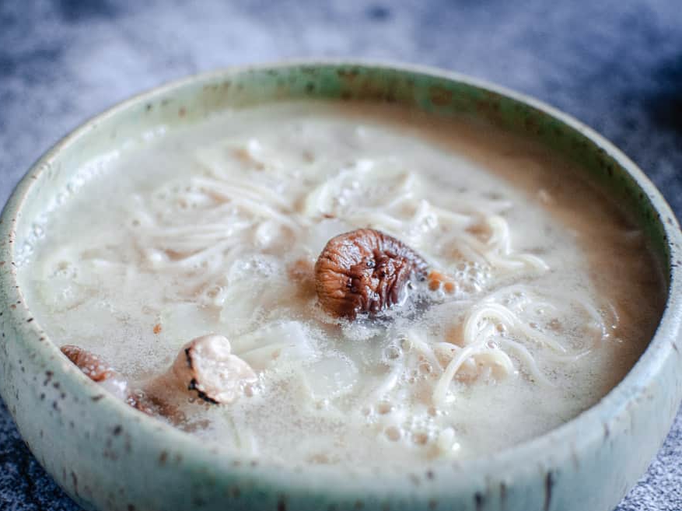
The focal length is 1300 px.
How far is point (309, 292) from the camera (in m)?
0.315
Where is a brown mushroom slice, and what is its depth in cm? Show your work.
Location: (365, 272)
Edges: (316, 288), (419, 255)
Size in the image = sqrt((419 - 316)**2 + (288 - 255)**2) = 108 px
Actual size ~ 2.6 cm
Distance = focal length * actual size / size in the image = 1300 * 2.6 / 108 = 31.3 cm
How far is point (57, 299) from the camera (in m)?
0.313
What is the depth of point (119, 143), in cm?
36.1
